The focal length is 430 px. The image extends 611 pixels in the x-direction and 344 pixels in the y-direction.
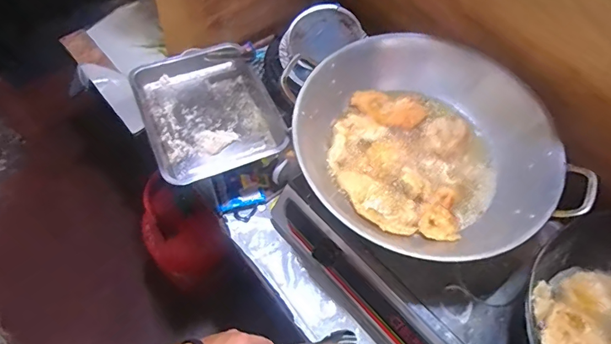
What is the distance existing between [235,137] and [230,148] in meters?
0.03

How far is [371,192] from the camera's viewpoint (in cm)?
76.7

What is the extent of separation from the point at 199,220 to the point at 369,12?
677mm

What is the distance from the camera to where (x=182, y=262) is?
3.937 ft

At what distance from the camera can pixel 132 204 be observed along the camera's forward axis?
6.003ft

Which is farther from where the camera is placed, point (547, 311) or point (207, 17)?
point (207, 17)

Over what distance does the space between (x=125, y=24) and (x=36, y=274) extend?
107.5 cm

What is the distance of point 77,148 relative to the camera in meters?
1.74

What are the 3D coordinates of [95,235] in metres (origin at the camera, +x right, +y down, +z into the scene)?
(-0.878, 0.263, 1.730)

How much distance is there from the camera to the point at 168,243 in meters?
1.14

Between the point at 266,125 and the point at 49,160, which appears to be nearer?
the point at 266,125

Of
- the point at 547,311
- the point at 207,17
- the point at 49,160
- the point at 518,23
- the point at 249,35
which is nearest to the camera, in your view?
the point at 547,311

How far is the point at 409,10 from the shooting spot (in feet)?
3.20

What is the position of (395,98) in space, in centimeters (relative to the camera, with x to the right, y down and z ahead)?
(17.4, -14.6, 86.9)

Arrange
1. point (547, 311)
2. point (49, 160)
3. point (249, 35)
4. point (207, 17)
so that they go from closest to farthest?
point (547, 311) → point (207, 17) → point (249, 35) → point (49, 160)

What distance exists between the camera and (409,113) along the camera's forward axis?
2.798 ft

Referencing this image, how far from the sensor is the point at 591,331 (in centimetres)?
70.1

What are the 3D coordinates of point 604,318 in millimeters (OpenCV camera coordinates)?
(450, 222, 711)

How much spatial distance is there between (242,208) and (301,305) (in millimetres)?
224

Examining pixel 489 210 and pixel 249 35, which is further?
pixel 249 35

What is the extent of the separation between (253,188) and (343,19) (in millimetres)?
437

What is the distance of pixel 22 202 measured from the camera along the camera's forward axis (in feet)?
5.37

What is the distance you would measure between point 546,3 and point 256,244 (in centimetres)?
67.2
